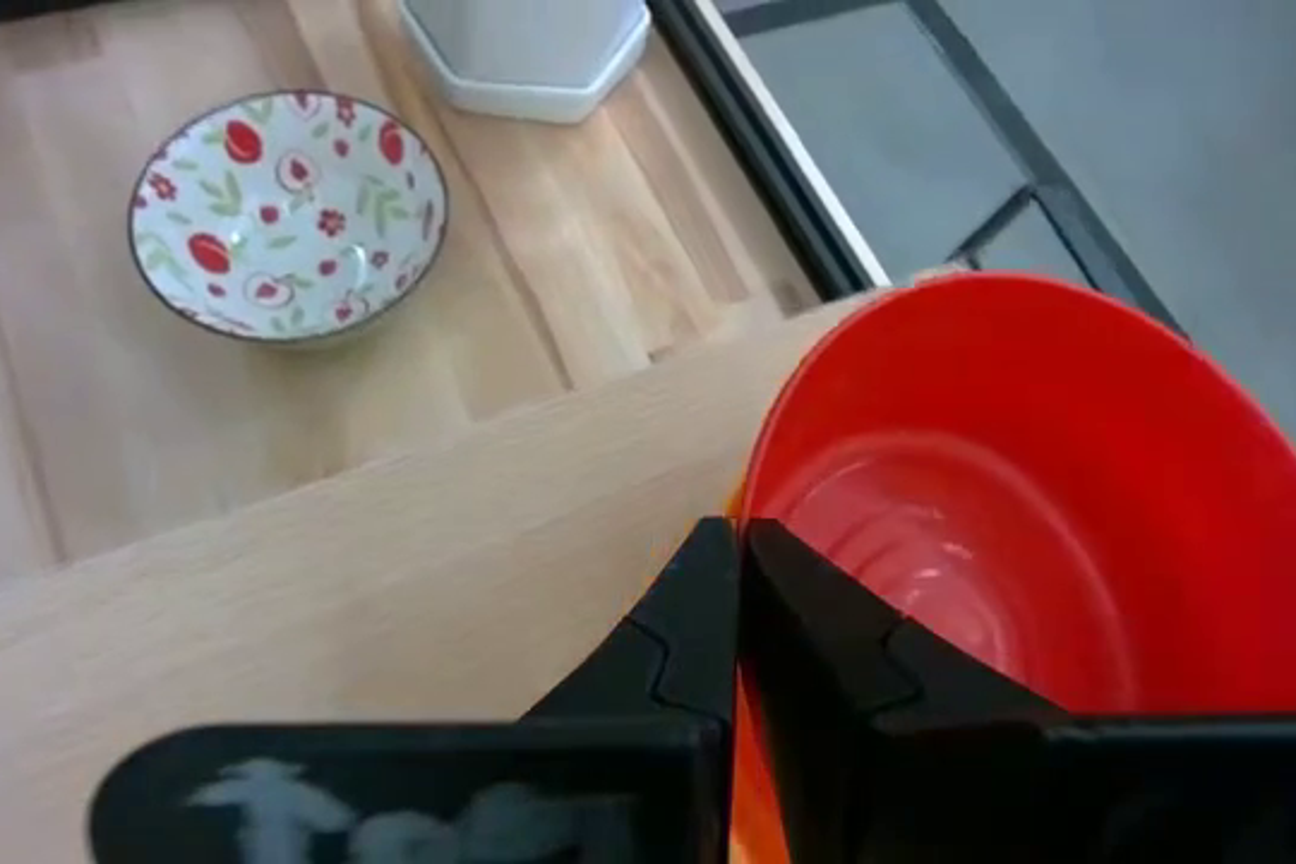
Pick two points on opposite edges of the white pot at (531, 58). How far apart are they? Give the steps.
True size ≈ 10.7 cm
Edges: (428, 61), (634, 61)
Apparent size = 634 - 428 = 206 px
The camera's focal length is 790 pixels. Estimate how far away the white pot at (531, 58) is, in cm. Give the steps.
Depth = focal length · true size / apparent size = 790 · 10.7 / 206 = 41.0 cm
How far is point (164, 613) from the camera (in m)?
0.172
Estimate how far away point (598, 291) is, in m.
0.383
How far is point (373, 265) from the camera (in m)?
0.359
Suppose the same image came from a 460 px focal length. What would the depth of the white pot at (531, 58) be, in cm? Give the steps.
Depth = focal length · true size / apparent size = 460 · 10.7 / 206 = 23.9 cm
